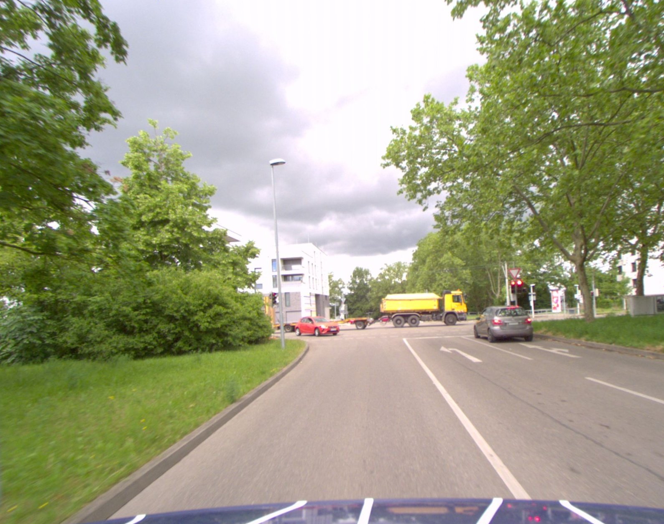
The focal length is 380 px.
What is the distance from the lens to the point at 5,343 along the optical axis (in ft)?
47.0

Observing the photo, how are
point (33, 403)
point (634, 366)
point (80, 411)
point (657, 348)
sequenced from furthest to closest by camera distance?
point (657, 348)
point (634, 366)
point (33, 403)
point (80, 411)

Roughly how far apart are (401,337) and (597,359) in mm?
12867

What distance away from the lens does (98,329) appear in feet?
47.3

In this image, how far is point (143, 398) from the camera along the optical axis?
281 inches

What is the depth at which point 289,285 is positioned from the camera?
6827cm

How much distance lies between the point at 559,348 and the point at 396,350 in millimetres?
6183

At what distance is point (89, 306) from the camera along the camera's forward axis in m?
15.7

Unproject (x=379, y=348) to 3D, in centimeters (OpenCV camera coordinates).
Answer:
(213, 382, 1626)

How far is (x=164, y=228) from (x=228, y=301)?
737 centimetres

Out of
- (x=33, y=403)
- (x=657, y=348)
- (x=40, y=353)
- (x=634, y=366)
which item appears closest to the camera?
(x=33, y=403)

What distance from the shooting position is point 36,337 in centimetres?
1477

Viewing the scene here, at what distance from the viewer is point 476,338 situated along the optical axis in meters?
18.1

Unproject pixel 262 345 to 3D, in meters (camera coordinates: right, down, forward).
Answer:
(-3.50, 4.34, 19.71)

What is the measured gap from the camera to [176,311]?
14.8 m

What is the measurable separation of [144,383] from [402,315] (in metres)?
28.0

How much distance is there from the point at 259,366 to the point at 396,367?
3.98 meters

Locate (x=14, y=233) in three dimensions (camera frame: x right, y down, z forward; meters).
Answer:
(-12.42, -0.99, 16.67)

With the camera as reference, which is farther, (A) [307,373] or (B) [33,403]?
(A) [307,373]

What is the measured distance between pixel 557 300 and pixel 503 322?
55224mm

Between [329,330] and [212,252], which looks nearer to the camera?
[212,252]

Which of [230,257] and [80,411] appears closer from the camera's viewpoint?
[80,411]

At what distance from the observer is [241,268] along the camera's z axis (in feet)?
77.9
